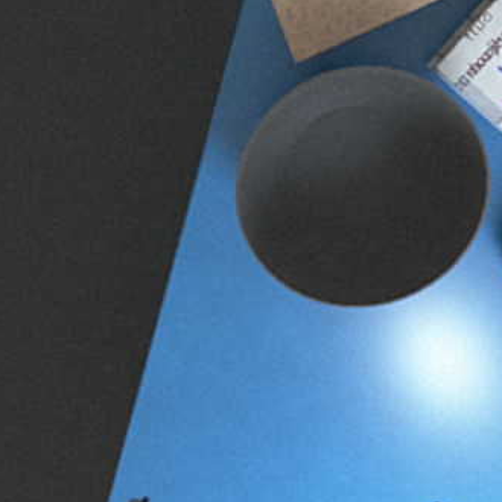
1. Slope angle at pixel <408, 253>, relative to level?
Approx. 68°.
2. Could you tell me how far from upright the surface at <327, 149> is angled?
Approx. 90°.
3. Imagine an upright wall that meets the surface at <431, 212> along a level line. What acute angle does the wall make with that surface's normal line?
Approx. 59°.
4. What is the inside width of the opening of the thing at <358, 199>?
Approx. 0.153m.
